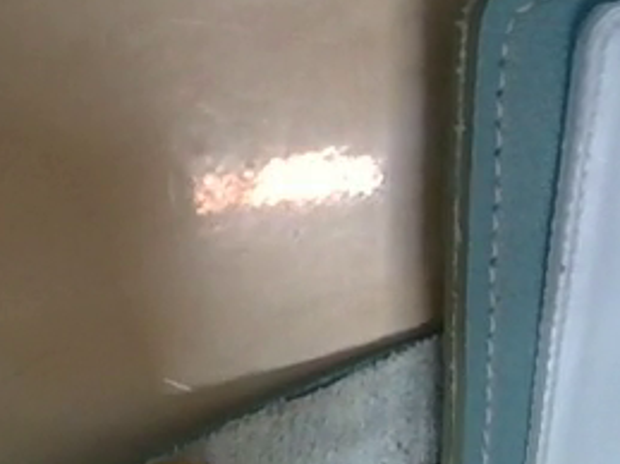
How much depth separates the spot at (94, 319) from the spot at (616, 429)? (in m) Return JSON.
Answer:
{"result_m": 0.030}
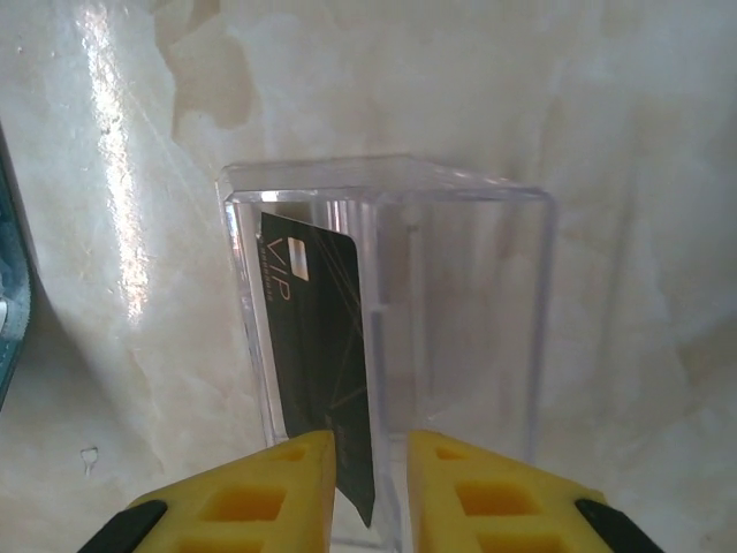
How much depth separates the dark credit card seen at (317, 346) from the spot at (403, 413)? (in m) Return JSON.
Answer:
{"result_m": 0.047}
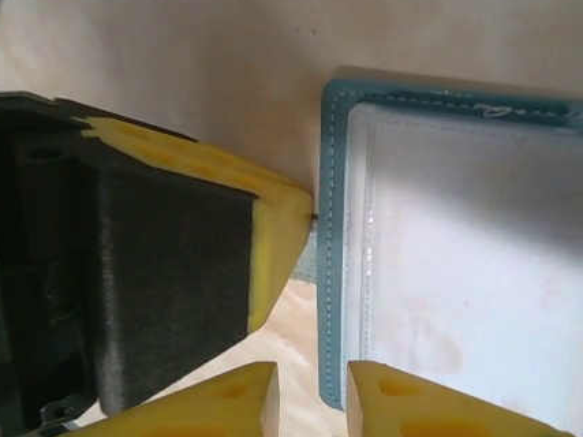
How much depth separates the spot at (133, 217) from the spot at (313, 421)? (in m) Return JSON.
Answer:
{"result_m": 0.085}
